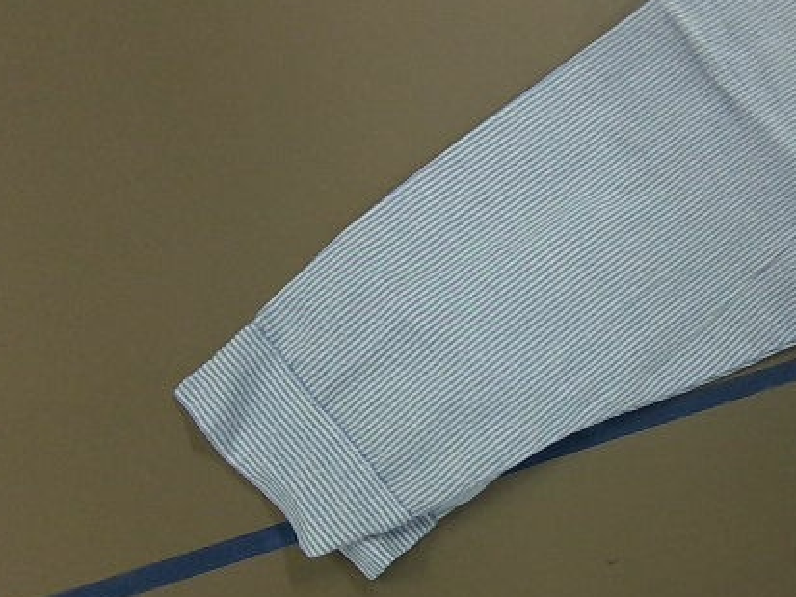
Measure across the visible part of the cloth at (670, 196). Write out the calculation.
Real span ≈ 16.6 cm
Opposite edges: (592, 42), (754, 361)
Apparent span = √((754 - 592)² + (361 - 42)²) = 358 px
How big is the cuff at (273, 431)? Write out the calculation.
Real span ≈ 9.7 cm
Opposite edges: (213, 358), (361, 538)
Apparent span = √((361 - 213)² + (538 - 358)²) = 233 px
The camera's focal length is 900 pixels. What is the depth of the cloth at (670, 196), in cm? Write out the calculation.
Distance from the camera = focal length · real span / apparent span = 900 · 16.6 / 358 = 41.7 cm
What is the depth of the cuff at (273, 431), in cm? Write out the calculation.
Distance from the camera = focal length · real span / apparent span = 900 · 9.7 / 233 = 37.5 cm
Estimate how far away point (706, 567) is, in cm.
40.0
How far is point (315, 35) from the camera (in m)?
0.397
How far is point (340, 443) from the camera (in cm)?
37.3
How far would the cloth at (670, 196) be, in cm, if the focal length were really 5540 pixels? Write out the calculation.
Distance from the camera = focal length · real span / apparent span = 5540 · 16.6 / 358 = 256.9 cm
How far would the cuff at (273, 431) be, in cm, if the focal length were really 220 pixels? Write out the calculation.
Distance from the camera = focal length · real span / apparent span = 220 · 9.7 / 233 = 9.2 cm
